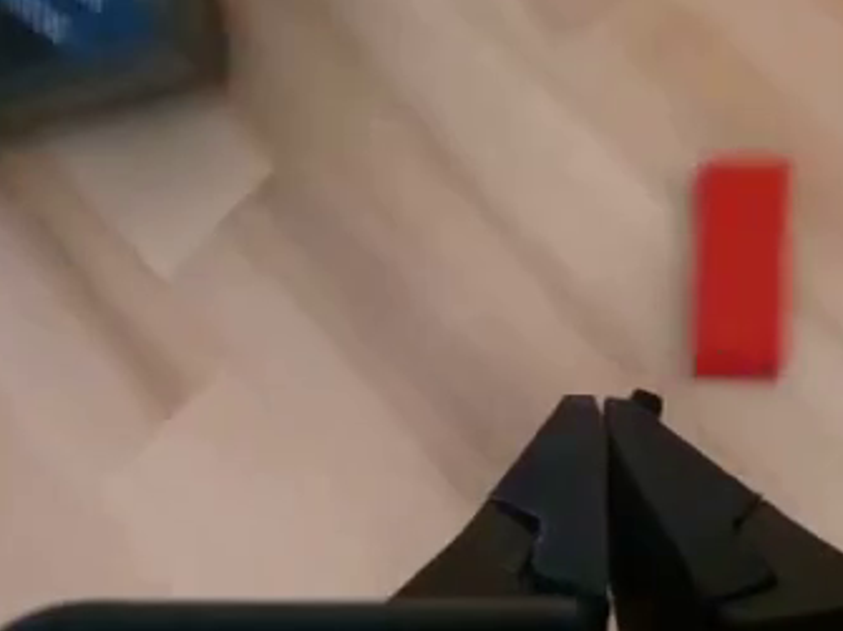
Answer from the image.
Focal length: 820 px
the red eraser span:
0.048 m
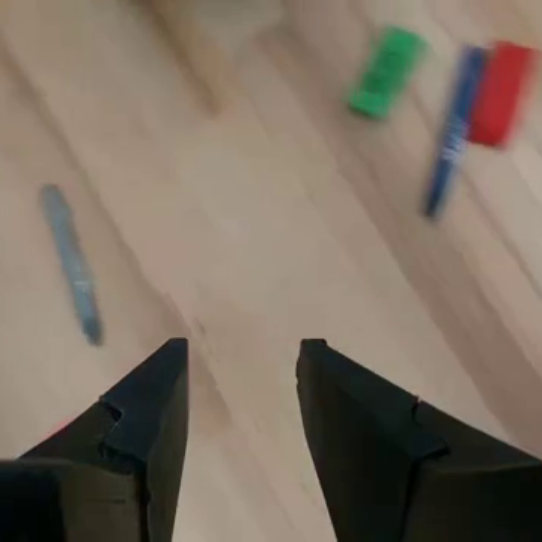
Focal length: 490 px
the green eraser @ 387,70 span:
0.050 m
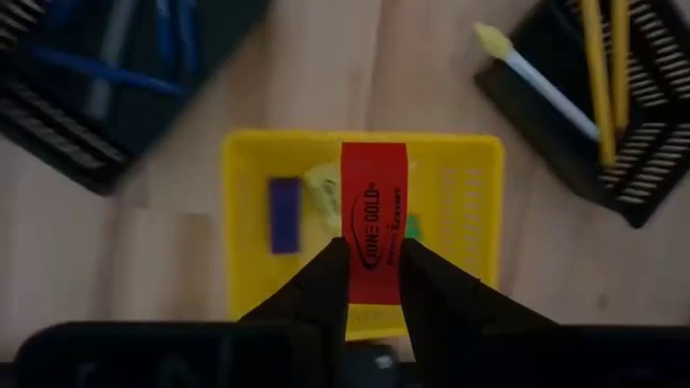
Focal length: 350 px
the blue eraser @ 286,213 span:
0.049 m
